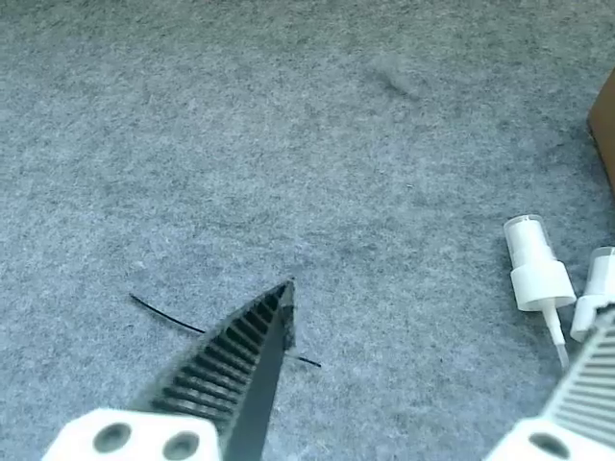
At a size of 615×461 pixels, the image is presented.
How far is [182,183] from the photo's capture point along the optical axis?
0.26 meters

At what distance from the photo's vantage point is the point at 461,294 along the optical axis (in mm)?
208

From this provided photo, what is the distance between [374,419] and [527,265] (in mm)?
95

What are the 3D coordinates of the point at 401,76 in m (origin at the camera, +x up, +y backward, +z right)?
(0.093, -0.264, 0.057)

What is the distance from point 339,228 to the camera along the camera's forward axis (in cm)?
23.1

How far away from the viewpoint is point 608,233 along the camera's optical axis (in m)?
0.21

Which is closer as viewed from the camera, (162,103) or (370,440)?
(370,440)

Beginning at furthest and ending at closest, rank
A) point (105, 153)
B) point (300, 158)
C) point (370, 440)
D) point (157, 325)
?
point (105, 153), point (300, 158), point (157, 325), point (370, 440)

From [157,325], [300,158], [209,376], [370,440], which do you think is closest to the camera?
[209,376]

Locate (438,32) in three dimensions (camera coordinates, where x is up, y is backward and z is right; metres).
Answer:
(0.124, -0.273, 0.083)

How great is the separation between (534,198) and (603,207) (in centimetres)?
3.1

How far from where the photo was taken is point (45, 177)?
278mm

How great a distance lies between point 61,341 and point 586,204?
0.914 ft

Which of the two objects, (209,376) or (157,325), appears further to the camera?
(157,325)

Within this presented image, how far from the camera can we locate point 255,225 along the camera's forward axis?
0.789 feet

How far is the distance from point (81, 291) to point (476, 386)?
0.684ft

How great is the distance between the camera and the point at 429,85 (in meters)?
0.26

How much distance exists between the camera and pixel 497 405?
0.19 m

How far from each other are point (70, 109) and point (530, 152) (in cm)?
29.2

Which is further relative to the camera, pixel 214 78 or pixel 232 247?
pixel 214 78

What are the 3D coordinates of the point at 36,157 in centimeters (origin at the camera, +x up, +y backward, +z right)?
(4.8, -28.7, -17.8)

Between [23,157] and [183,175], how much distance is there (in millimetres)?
118

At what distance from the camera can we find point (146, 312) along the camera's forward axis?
23.0 cm
